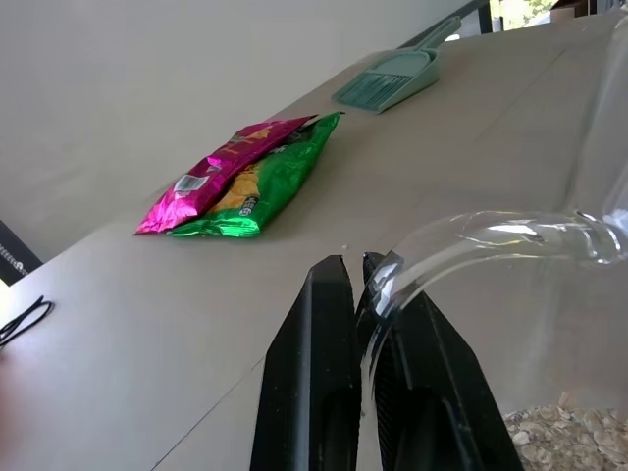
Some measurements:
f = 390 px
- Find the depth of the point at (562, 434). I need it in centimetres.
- I'd estimate 14 cm.
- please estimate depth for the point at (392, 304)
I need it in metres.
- The point at (392, 304) sits about 0.07 m away.
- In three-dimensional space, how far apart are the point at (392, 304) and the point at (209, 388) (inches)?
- It comes to 7 in.
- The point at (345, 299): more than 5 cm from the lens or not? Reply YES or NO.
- YES.
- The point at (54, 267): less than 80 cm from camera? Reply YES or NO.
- YES.
